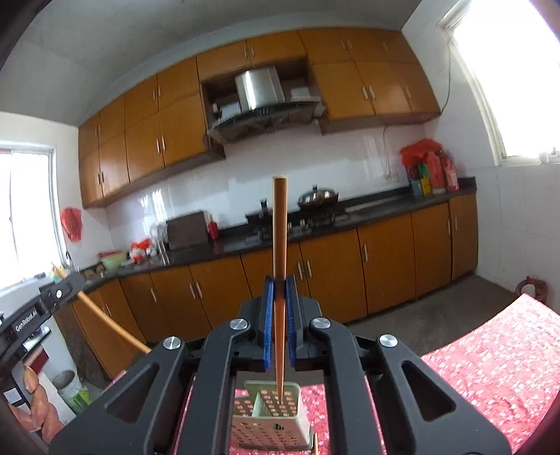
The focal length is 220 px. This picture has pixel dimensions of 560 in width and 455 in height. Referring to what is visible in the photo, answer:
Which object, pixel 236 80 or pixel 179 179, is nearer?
pixel 236 80

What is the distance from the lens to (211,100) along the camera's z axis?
1.614m

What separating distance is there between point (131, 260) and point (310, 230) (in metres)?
1.763

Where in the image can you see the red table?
(489, 353)

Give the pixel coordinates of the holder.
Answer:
(272, 426)

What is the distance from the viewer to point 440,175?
136.0cm

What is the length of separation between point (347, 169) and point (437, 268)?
111.6 cm

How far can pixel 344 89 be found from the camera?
1.339 metres

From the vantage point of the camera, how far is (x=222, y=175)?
1825 mm

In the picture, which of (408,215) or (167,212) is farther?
(167,212)

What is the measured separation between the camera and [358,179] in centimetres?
177.2

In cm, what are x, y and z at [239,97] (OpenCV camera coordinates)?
(-31.5, -102.1, 145.8)

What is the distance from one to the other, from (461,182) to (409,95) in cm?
84.7

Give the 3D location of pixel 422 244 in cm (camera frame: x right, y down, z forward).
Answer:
(99.3, 11.5, 126.5)

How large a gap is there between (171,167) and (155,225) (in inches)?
23.98

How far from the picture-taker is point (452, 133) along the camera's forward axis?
1.273 metres

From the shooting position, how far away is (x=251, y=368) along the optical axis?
0.207 ft

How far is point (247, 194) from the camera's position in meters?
1.832

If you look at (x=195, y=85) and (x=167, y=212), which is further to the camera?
(x=167, y=212)
